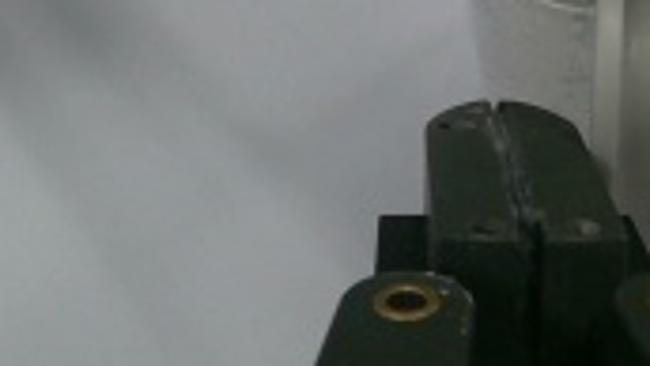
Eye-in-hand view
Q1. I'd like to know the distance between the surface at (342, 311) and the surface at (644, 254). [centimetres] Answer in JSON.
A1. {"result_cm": 3.4}

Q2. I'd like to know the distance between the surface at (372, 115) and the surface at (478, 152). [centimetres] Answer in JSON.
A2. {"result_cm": 9.5}

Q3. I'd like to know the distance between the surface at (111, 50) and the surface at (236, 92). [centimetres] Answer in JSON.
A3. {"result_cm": 4.2}

